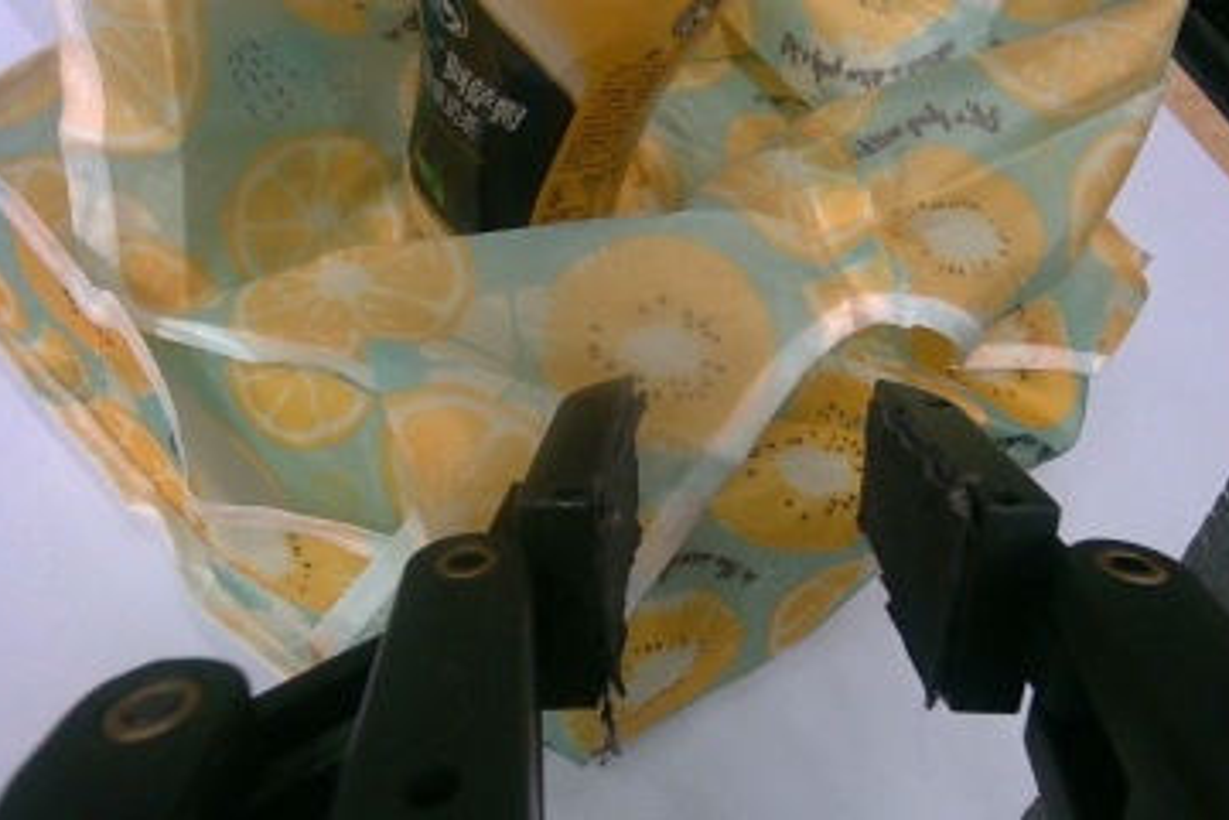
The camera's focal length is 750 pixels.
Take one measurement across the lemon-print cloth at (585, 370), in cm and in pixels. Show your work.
Real span ≈ 27.6 cm
Endpoints: (22, 370), (1097, 370)
Span in the image = 1097 − 22 = 1075 px
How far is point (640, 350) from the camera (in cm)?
15.1
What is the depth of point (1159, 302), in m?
0.31
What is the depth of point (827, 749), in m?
0.21
